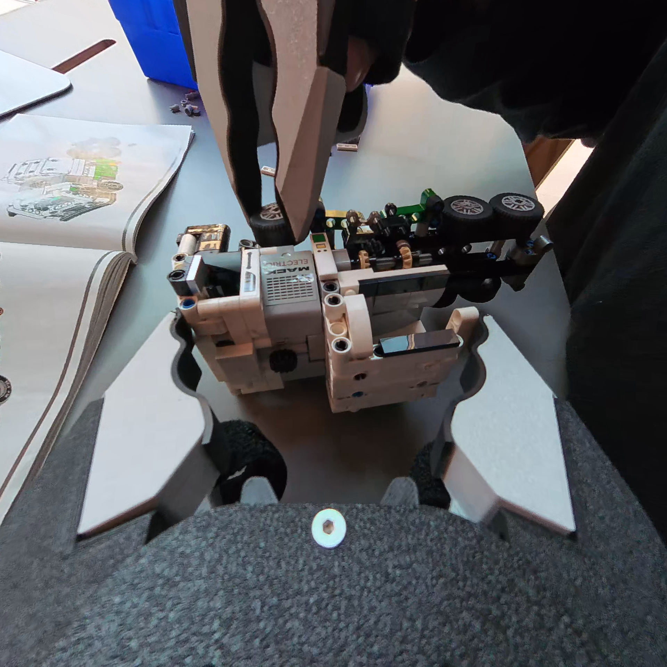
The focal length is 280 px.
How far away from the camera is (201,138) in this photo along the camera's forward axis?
30.5 centimetres

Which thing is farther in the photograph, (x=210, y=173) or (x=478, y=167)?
(x=478, y=167)

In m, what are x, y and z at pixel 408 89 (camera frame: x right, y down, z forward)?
(0.113, -0.367, 0.421)

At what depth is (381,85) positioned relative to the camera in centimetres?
41.9

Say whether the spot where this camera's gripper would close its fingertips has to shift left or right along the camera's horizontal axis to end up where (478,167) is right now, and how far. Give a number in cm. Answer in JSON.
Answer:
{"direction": "right", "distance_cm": 17.2}

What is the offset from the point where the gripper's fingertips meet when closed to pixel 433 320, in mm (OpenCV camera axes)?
(78, 4, 65)

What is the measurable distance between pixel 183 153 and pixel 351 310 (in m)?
0.296

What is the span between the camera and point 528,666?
37 millimetres

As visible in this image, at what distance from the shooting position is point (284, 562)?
0.045 meters

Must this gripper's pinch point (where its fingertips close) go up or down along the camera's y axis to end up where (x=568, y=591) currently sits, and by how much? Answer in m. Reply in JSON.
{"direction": "down", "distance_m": 0.057}

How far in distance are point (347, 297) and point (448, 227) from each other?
0.273 feet

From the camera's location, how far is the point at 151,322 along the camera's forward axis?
0.632ft

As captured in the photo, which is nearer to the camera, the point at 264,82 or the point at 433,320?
the point at 264,82

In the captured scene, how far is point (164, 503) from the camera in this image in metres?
0.058

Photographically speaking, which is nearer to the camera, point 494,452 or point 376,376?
point 494,452

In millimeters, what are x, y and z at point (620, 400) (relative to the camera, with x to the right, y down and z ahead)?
(163, 38, 159)

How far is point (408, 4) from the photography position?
0.108m

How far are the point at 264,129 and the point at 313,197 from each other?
0.190ft

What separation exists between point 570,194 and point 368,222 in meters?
0.235

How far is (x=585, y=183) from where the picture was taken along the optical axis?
235mm

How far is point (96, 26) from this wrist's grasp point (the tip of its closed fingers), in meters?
0.625

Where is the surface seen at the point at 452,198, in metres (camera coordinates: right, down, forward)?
(0.068, -0.076, 0.158)

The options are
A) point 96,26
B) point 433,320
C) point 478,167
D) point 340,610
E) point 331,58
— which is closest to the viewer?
point 340,610

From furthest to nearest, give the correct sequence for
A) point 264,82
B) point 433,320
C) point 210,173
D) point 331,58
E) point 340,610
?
point 210,173, point 433,320, point 264,82, point 331,58, point 340,610

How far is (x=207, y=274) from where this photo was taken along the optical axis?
0.123 metres

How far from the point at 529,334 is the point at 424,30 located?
0.221m

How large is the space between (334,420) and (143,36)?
46.6cm
